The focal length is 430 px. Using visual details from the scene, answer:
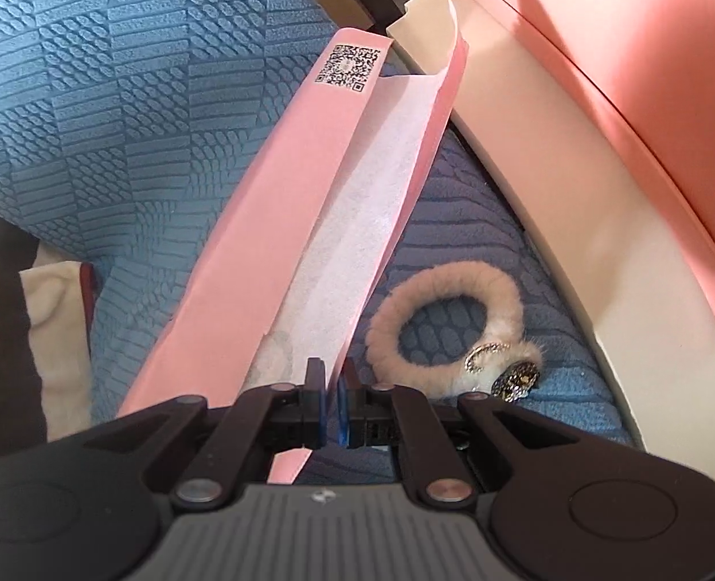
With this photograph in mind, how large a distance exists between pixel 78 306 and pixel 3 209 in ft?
0.43

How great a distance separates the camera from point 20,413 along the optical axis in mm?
282

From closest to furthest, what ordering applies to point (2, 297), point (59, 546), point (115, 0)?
1. point (59, 546)
2. point (115, 0)
3. point (2, 297)

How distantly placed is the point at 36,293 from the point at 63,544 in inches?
16.40

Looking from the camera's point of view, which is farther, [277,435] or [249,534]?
[277,435]

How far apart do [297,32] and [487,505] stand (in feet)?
1.15

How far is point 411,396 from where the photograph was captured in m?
0.10

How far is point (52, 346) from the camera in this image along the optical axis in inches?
13.29

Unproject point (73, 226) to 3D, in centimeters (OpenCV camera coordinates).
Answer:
(-28.5, -6.4, 35.7)

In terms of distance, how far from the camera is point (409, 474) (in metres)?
0.06

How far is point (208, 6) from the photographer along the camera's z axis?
26.3 cm

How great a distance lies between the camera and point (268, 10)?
0.924 ft

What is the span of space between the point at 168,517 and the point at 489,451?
56 mm

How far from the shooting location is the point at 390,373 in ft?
0.57

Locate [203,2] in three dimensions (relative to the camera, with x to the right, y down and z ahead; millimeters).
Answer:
(-116, -225, 260)

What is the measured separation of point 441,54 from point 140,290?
0.29 m

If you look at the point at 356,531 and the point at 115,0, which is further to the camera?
the point at 115,0

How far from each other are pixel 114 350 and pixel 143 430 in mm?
290

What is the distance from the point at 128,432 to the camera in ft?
0.23

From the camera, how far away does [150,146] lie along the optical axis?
1.100ft

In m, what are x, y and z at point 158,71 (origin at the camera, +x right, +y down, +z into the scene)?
(-0.163, -0.183, 0.292)

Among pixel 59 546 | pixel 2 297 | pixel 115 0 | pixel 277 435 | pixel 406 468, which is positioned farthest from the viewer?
pixel 2 297

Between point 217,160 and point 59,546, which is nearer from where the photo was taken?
point 59,546
